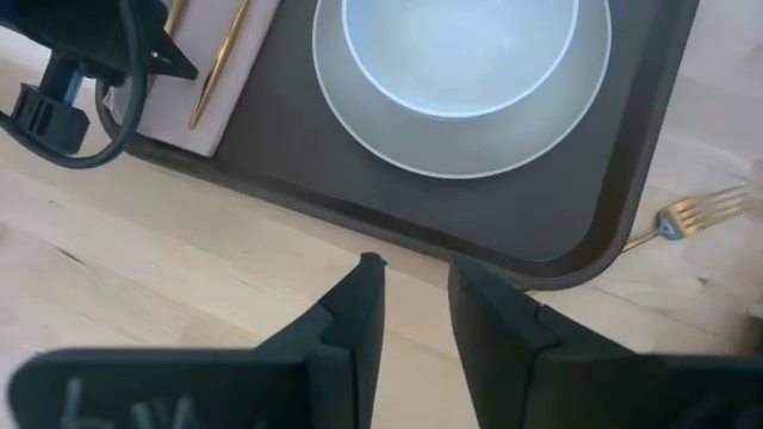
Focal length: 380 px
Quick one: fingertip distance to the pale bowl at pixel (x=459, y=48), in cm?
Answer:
25.0 centimetres.
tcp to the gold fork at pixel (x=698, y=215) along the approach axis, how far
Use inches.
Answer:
7.0 inches.
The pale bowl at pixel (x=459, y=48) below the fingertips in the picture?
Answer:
No.
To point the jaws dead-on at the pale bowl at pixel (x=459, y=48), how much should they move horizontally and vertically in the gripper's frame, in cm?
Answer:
Right by 5.3 centimetres; up by 7.2 centimetres.
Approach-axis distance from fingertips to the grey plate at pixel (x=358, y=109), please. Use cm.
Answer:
21.8 centimetres.
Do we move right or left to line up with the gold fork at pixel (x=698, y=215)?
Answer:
Right.
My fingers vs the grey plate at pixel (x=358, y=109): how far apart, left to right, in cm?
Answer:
Left by 2.8 centimetres.
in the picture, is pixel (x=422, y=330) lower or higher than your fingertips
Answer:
Lower.
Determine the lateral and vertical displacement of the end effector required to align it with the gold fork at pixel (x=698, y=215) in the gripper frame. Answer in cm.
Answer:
Right by 23.6 centimetres; down by 4.9 centimetres.
